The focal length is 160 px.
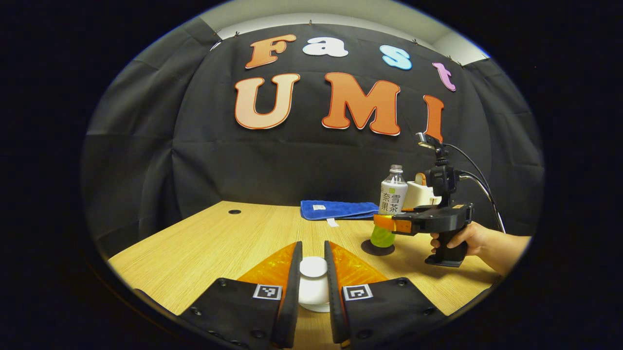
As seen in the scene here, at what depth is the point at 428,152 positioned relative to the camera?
2.109 ft

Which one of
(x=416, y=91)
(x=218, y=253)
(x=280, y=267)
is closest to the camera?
(x=280, y=267)

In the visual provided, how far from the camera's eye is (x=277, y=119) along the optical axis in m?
0.670

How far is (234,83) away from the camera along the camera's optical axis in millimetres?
590

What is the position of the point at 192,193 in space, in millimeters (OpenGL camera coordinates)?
(-668, -92, -682)

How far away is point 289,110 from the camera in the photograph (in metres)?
0.659

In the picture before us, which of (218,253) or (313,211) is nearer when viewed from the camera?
(218,253)

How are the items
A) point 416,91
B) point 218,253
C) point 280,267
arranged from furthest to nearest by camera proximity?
point 416,91, point 218,253, point 280,267

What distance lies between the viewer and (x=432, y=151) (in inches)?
25.04

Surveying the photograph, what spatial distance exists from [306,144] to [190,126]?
634mm

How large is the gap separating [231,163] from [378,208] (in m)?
0.741

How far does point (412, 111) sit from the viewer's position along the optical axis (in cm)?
59.9

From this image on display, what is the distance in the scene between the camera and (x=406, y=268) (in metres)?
0.264

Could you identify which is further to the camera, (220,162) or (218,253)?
(220,162)

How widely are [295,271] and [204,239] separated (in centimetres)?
43.4

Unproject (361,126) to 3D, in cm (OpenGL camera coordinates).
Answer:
(23.3, 27.6, -65.4)

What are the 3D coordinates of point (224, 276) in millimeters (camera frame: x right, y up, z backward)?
(-181, -231, -225)

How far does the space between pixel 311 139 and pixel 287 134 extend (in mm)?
115

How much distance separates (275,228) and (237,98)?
70.7cm

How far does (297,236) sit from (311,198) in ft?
1.042

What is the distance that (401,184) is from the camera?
1.012 feet

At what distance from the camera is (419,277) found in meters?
0.216

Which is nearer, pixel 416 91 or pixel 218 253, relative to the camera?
pixel 218 253
